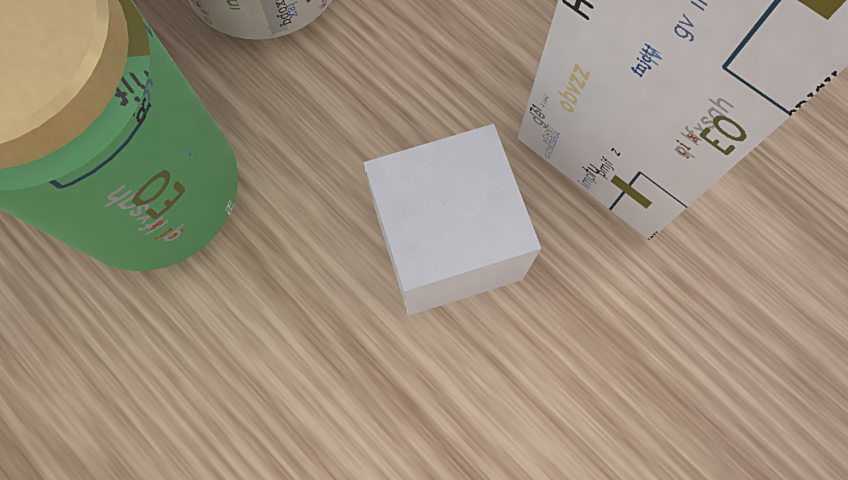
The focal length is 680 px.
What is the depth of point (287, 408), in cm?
24.6
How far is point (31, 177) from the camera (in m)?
0.17
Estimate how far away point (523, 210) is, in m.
0.22
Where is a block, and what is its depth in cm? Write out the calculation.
Pixel: (452, 218)
Endpoints: (384, 239), (521, 196)
Size in the image = √((521 - 384)² + (239 - 196)²) = 144 px
Real size ≈ 4.6 cm
Distance = focal length · real size / size in the image = 680 · 4.6 / 144 = 21.7 cm
